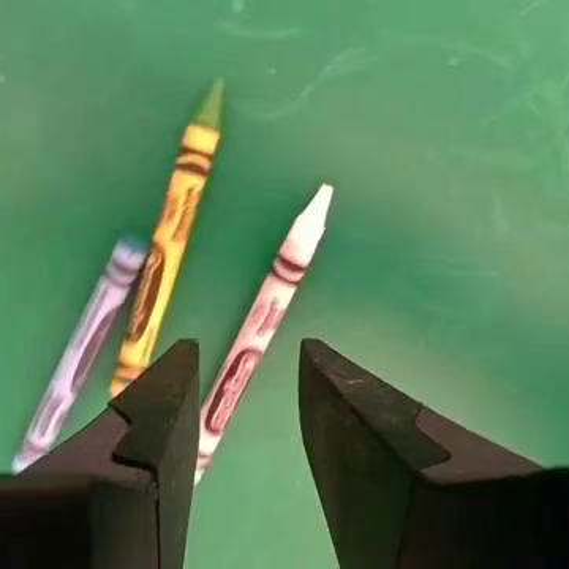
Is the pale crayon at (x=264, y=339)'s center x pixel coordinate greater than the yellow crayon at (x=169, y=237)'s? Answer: yes
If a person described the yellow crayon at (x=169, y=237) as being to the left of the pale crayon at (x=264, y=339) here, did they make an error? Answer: no
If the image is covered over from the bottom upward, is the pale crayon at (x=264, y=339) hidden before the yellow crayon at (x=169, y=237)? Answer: yes
